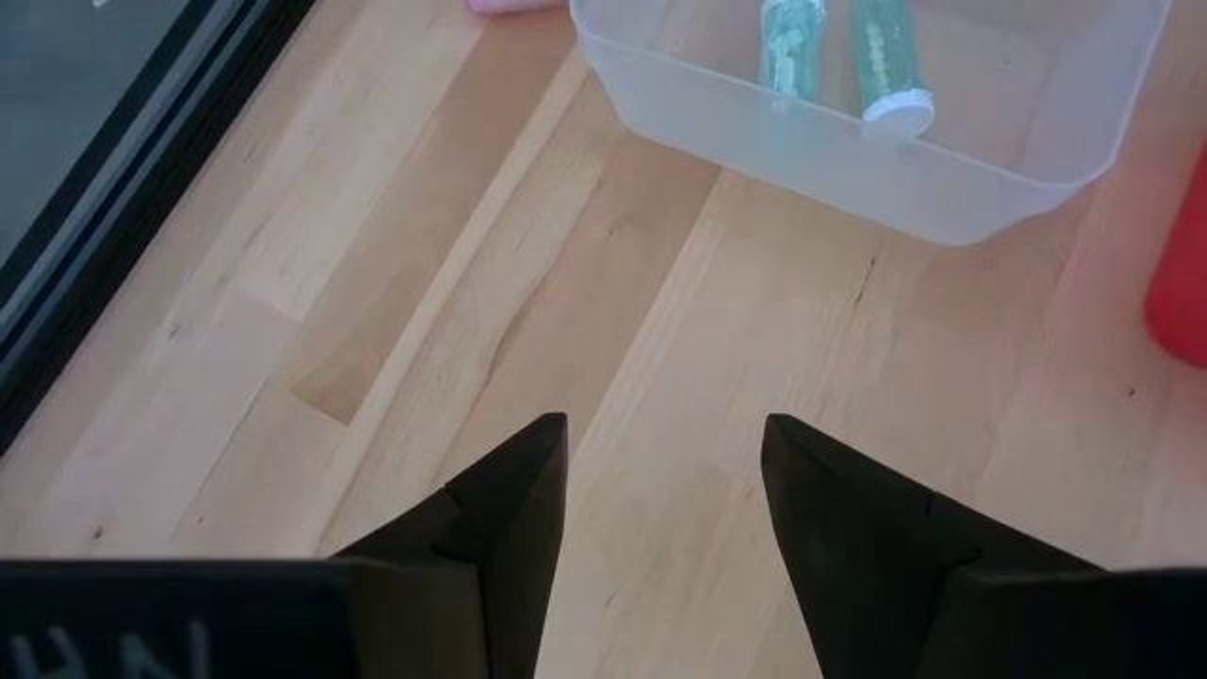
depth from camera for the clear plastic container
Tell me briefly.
Relative to the camera, the clear plastic container sits at a depth of 25.8 cm.
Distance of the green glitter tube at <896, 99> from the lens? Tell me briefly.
The green glitter tube at <896, 99> has a depth from the camera of 23.5 cm.
